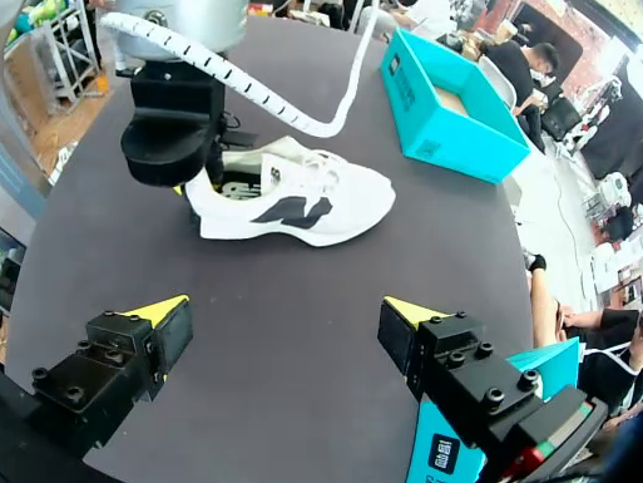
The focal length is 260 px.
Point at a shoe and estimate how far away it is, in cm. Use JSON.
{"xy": [288, 188], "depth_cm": 29.2}
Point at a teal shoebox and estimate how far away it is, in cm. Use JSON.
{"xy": [459, 126], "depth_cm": 38.8}
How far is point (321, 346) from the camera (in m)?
0.297
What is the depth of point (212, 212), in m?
0.302
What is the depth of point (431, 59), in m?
0.604
